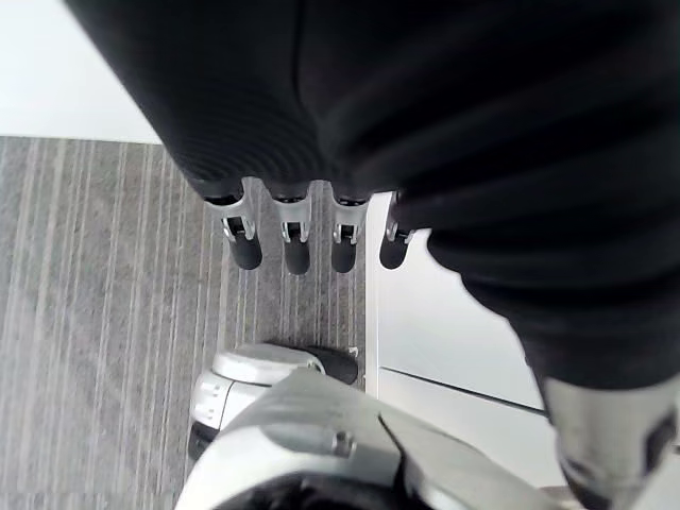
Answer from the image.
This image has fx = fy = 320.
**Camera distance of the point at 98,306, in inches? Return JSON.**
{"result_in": 18.6}

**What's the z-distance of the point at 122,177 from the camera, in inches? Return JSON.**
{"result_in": 19.6}

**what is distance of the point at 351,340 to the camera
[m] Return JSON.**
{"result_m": 0.540}

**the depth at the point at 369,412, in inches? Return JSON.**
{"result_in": 4.6}

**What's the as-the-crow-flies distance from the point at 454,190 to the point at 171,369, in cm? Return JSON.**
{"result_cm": 53.6}

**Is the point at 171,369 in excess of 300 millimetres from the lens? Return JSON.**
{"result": true}

